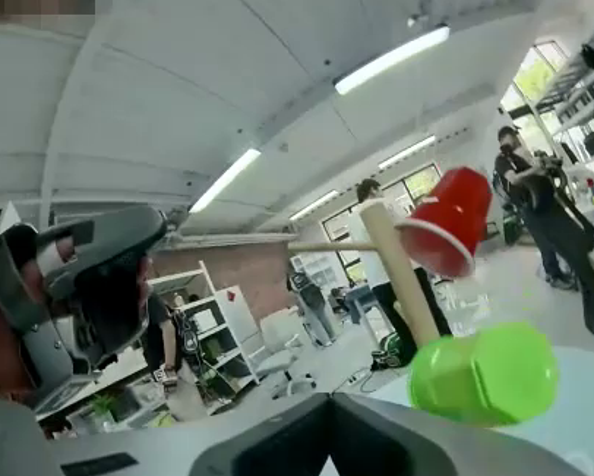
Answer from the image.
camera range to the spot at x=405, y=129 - 3.7 m.
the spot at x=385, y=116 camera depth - 3.3 m.
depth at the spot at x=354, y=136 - 3.6 m.
